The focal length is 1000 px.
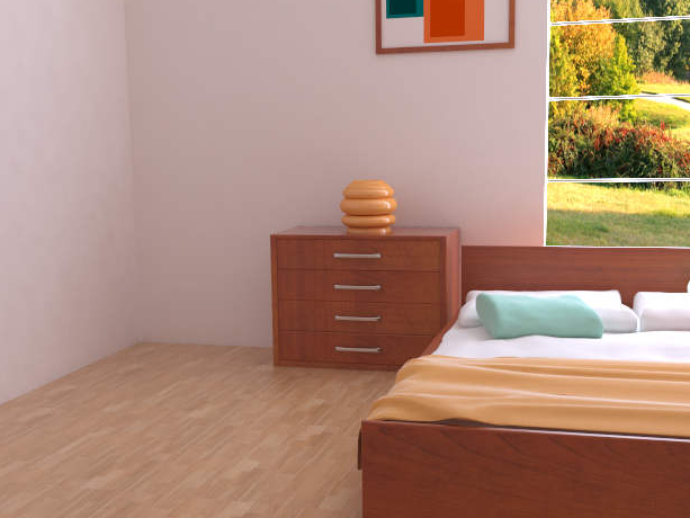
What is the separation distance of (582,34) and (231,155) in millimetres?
2727

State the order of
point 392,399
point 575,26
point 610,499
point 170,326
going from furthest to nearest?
point 575,26
point 170,326
point 392,399
point 610,499

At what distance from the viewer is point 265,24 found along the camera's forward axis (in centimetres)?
490

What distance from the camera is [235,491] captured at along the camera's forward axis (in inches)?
118

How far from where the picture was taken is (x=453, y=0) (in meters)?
4.67

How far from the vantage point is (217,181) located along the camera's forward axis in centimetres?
506

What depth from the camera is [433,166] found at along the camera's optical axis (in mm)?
4782

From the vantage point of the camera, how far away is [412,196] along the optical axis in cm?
482

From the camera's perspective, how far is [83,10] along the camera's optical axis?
4675mm

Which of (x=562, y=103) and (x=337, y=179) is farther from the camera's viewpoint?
(x=562, y=103)

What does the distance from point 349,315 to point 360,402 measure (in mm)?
634

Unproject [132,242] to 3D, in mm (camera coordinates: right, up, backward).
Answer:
(-1111, 85, -5178)

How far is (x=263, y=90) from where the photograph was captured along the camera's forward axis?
16.2 ft

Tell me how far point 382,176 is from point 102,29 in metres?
1.53

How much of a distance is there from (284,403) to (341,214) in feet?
4.09

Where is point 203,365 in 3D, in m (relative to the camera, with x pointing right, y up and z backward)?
(-0.67, -0.50, -4.70)

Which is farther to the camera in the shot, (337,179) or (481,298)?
(337,179)

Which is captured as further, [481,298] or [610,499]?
[481,298]

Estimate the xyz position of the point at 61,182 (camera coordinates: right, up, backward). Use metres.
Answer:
(-1.28, 0.34, -4.48)

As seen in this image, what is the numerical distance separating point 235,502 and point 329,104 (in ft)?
8.10

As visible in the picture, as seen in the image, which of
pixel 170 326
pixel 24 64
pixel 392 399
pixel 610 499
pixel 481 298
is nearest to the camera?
pixel 610 499

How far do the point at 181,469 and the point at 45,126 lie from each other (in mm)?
1879

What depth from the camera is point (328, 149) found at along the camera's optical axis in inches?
193
